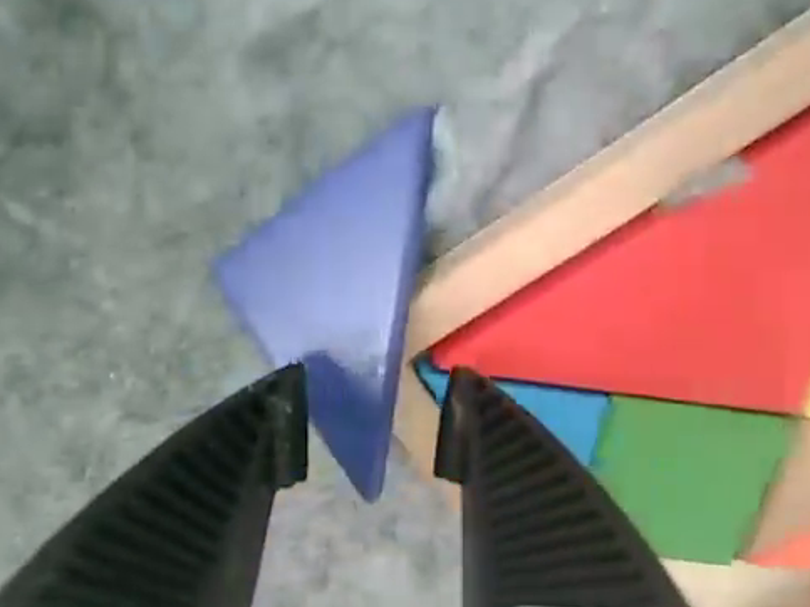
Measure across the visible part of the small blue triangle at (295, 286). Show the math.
Physical size ≈ 3.6 cm
Opposite edges: (214, 273), (406, 305)
Apparent size = √((406 − 214)² + (305 − 273)²) = 195 px
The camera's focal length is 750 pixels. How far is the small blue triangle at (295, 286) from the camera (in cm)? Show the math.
Depth = focal length × physical size / apparent size = 750 × 3.6 / 195 = 13.8 cm
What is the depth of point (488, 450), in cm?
10.6
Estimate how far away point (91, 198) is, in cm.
13.2
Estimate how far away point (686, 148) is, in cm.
11.8
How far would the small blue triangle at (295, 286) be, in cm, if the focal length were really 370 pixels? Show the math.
Depth = focal length × physical size / apparent size = 370 × 3.6 / 195 = 6.8 cm
